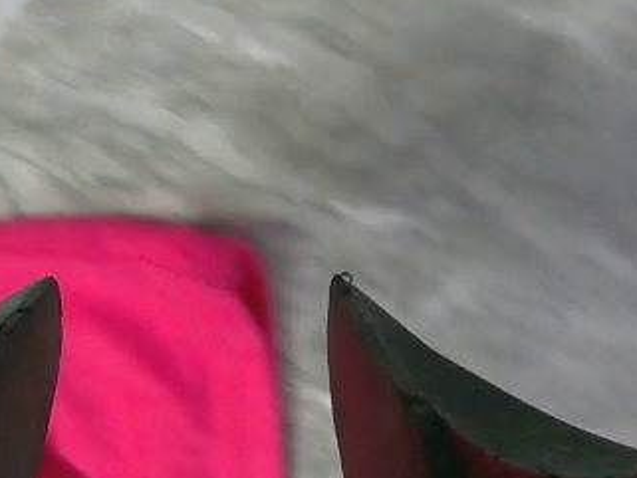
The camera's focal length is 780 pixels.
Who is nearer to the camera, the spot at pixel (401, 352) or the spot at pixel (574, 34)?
spot at pixel (401, 352)
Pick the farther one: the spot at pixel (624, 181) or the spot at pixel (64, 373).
spot at pixel (64, 373)
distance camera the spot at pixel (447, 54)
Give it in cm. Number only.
15.8
